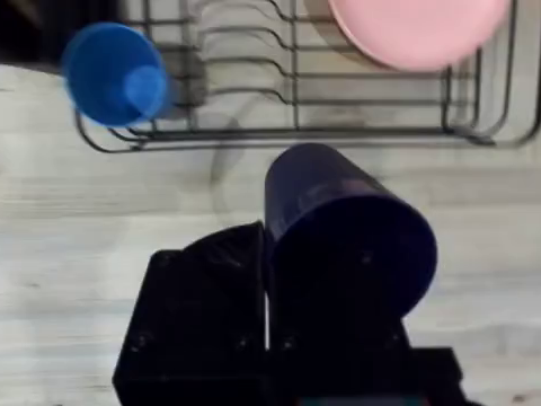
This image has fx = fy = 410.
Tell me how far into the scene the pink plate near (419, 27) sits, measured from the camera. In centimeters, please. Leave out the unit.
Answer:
40.7
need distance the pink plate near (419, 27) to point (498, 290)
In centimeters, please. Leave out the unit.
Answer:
31.3
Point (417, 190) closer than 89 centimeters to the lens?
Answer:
Yes
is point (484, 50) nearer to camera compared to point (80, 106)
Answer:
No
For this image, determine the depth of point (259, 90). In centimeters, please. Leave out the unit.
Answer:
43.4
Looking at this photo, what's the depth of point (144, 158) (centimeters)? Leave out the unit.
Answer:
43.8
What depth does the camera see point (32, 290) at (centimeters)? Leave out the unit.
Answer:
45.2
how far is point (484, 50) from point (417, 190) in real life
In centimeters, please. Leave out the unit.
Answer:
16.3
